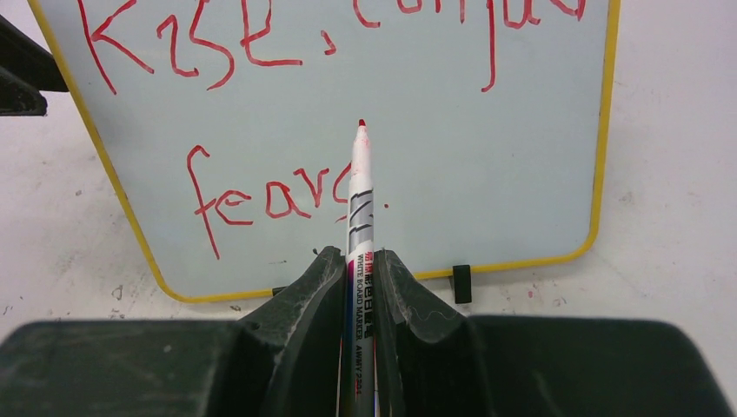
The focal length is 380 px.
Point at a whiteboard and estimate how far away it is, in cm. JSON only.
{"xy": [226, 89], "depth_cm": 24.4}
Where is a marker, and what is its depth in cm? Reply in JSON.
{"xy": [359, 260], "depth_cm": 13.0}
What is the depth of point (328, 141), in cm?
25.7
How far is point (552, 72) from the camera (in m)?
0.23
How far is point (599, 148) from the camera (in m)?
0.25
